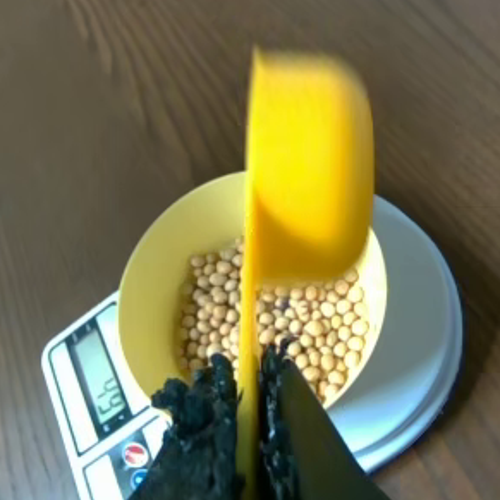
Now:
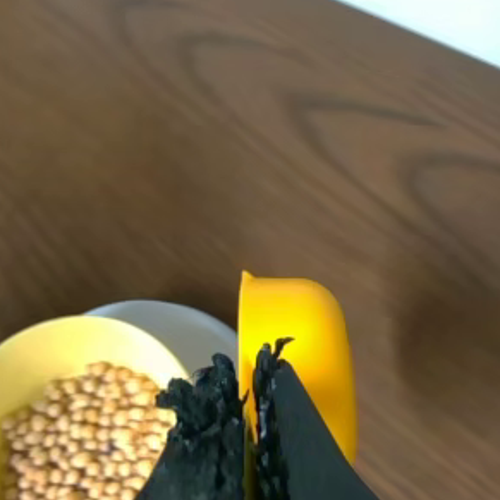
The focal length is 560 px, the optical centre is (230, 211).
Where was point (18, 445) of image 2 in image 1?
[201, 282]
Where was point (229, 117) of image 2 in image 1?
[459, 30]
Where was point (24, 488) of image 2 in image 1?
[201, 319]
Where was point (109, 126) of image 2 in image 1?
[330, 27]
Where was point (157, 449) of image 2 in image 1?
[329, 315]
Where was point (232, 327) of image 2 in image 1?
[422, 234]
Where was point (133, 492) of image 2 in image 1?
[298, 346]
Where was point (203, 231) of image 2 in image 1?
[409, 138]
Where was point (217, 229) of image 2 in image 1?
[424, 138]
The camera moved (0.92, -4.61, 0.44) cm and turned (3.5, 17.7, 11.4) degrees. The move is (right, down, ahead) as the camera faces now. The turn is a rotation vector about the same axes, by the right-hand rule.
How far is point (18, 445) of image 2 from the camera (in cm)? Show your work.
Match in image 1: (201, 282)
Lens distortion: small
Without the rotation = (201, 282) rotated by (-3.5, -17.7, -11.4) degrees = (39, 346)
Shift in y = 346 - 445 = -99 px
Pixels from centre = 346 - 211 = 135 px
Depth = (focal length × move down - pixels from centre × move ahead) / shift = (560 × (-4.61) - 135 × 0.44) / (-99) = (-2581.6 - 59.4) / (-99) = -2641 / (-99) = 26.7 cm
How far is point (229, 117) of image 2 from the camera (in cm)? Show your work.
Match in image 1: (459, 30)
Lens distortion: small
Without the rotation = (459, 30) rotated by (-3.5, -17.7, -11.4) degrees = (240, 55)
Shift in y = 55 - 117 = -62 px
Pixels from centre = 55 - 211 = -156 px
Depth = (focal length × move down - pixels from centre × move ahead) / shift = (560 × (-4.61) - (-156) × 0.44) / (-62) = (-2581.6 - (-68.64)) / (-62) = -2512.96 / (-62) = 40.5 cm
